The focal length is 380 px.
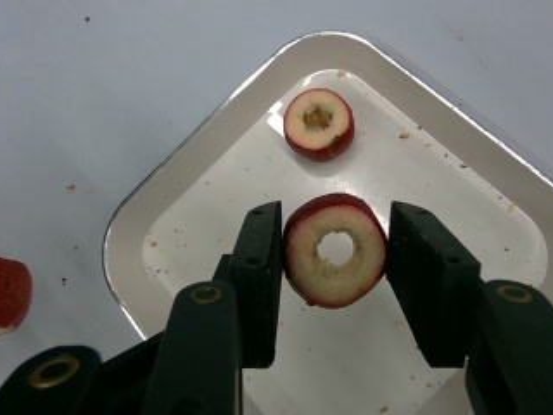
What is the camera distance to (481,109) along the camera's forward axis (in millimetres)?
155

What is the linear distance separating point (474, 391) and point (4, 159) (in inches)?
9.66

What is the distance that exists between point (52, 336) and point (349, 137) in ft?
0.542

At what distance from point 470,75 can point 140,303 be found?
0.570 ft

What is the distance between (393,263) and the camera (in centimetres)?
9.2

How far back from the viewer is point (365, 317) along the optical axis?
0.481 feet

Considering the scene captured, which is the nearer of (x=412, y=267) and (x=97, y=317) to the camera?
(x=412, y=267)

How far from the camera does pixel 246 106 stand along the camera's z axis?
0.172 m

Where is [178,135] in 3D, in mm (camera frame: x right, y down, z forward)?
(-48, -36, 191)

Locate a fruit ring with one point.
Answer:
[336, 251]

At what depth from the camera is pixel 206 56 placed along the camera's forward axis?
0.647ft

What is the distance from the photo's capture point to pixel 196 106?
192 millimetres

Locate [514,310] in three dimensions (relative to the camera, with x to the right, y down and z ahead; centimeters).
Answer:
(3.9, 1.7, 5.9)

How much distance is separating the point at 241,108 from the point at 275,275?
0.362ft

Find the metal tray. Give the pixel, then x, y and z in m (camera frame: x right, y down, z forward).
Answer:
[223,111], at (-0.023, -0.042, 0.167)

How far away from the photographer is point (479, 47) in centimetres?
16.1

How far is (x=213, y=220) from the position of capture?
0.567 ft

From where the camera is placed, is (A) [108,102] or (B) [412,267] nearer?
(B) [412,267]
